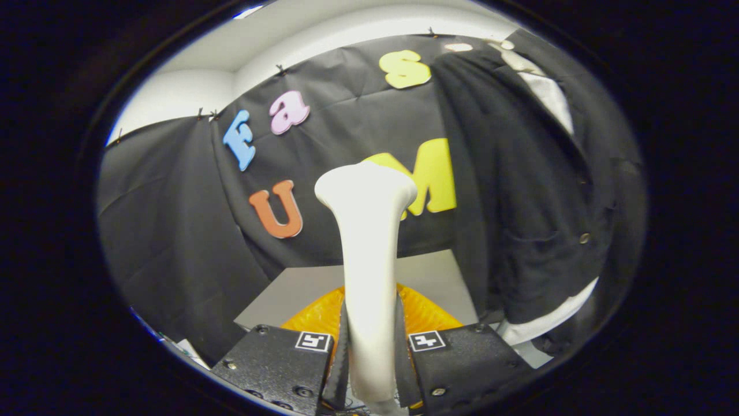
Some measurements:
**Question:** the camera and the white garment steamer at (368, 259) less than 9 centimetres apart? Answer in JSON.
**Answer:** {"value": false}

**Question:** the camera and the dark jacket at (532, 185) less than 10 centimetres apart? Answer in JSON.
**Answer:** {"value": false}

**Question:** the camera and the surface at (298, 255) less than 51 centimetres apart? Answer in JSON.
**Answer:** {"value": false}

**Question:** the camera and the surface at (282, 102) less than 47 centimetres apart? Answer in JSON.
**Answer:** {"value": false}

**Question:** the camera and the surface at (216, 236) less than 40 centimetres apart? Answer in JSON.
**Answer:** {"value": false}

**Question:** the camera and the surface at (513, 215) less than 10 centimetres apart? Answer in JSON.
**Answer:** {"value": false}

